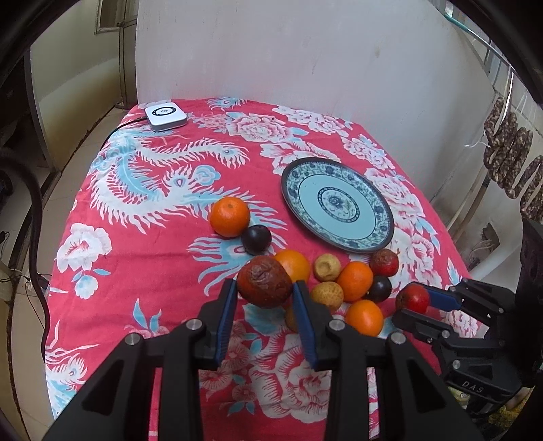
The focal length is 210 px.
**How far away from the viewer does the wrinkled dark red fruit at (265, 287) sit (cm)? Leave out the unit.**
10.8

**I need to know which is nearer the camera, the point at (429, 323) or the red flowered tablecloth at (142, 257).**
point at (429, 323)

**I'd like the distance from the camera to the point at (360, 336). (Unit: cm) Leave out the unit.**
6.8

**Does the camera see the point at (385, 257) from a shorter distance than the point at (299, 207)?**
yes

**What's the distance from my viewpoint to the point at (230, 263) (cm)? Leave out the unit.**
16.6

